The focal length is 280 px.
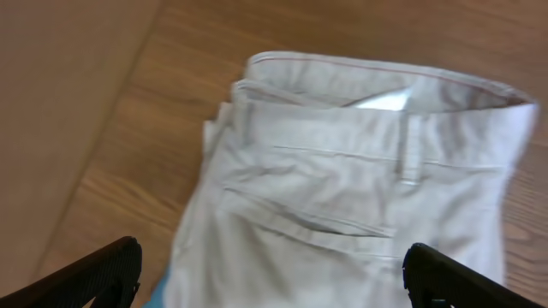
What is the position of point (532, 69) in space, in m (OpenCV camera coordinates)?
(0.273, -0.091, 0.293)

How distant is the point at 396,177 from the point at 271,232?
0.107 m

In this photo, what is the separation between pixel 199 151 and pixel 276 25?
0.589 ft

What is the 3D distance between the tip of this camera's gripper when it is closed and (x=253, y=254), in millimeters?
136

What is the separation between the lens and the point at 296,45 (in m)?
0.331

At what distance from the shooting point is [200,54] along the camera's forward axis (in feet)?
1.141

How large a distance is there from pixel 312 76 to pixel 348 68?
0.032m

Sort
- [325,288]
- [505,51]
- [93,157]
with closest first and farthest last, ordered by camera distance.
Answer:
[325,288]
[505,51]
[93,157]

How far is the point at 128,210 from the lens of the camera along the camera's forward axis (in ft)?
1.094

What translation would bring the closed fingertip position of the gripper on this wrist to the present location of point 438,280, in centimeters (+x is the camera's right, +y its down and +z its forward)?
(4.7, 0.1, -1.8)

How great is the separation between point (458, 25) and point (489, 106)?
0.162 metres

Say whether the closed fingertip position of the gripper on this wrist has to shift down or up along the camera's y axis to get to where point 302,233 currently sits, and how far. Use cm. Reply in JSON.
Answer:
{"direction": "down", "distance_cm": 2.9}

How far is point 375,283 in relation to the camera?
20.0 cm

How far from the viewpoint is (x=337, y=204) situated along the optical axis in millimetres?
223

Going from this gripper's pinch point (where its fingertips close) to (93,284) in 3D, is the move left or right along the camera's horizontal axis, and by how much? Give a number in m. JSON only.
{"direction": "left", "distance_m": 0.046}

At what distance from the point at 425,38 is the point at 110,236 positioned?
1.427 feet

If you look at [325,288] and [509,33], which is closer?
[325,288]

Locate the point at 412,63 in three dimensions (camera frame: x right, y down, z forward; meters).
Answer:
(0.154, -0.102, 0.310)

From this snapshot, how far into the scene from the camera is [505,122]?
176 mm

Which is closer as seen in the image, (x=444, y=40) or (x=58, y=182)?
(x=444, y=40)

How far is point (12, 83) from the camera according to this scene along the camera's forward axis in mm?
380

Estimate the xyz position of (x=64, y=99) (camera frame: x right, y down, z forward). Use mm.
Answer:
(-280, -74, 367)

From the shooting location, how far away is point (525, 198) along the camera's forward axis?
0.278 metres

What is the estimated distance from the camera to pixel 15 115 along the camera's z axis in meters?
0.373

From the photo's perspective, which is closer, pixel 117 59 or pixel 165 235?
pixel 165 235

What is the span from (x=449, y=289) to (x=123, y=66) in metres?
0.407

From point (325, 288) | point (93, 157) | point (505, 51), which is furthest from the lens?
point (93, 157)
